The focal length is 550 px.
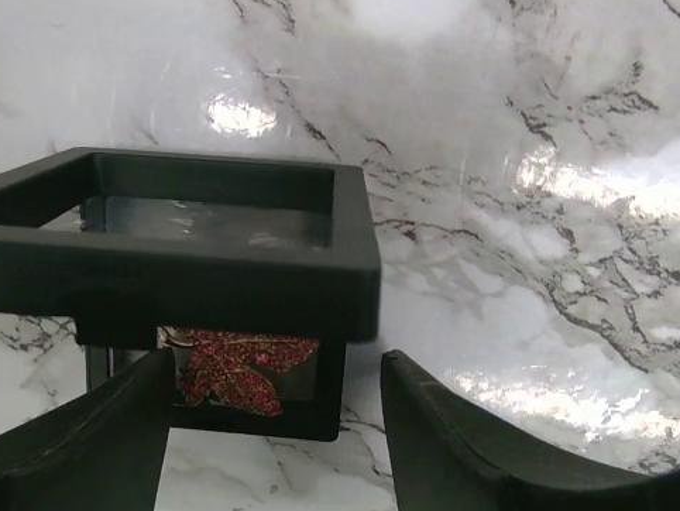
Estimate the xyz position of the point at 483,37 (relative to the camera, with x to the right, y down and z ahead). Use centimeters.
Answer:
(3.4, -5.2, 13.9)

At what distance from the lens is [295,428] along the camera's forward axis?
0.504 feet

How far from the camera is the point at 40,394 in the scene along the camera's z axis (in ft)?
0.508

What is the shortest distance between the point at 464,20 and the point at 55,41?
0.101 metres

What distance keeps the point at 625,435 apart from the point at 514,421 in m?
0.032

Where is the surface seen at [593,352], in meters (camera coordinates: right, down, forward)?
(0.069, 0.027, 0.155)

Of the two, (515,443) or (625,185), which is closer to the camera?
(515,443)

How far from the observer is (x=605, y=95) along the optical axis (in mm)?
142

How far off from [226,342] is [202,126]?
5.6 centimetres

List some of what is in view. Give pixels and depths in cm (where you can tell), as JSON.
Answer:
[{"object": "black-framed clear box", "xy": [127, 266]}, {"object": "red brooch", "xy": [240, 367], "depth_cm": 14.4}]

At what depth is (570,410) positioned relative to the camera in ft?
0.518

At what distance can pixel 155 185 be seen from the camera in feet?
0.452

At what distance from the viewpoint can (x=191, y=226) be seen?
0.144 metres

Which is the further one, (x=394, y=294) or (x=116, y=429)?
(x=394, y=294)

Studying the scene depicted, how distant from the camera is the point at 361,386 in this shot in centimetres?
15.6

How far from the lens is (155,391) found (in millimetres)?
124

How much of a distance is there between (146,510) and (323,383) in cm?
5.7

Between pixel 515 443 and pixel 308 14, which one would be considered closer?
pixel 515 443
